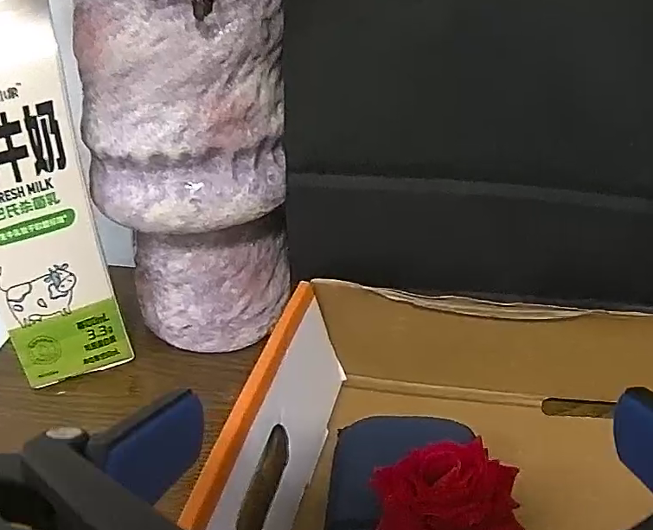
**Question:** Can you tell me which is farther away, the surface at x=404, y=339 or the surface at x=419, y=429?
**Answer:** Of the surface at x=404, y=339 and the surface at x=419, y=429, the one farther from the camera is the surface at x=404, y=339.

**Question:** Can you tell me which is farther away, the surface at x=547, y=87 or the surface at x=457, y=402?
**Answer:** Of the surface at x=547, y=87 and the surface at x=457, y=402, the one farther from the camera is the surface at x=457, y=402.

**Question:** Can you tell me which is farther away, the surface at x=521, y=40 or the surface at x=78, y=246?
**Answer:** Of the surface at x=521, y=40 and the surface at x=78, y=246, the one farther from the camera is the surface at x=78, y=246.

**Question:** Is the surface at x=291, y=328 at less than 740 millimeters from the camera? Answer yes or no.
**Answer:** Yes.

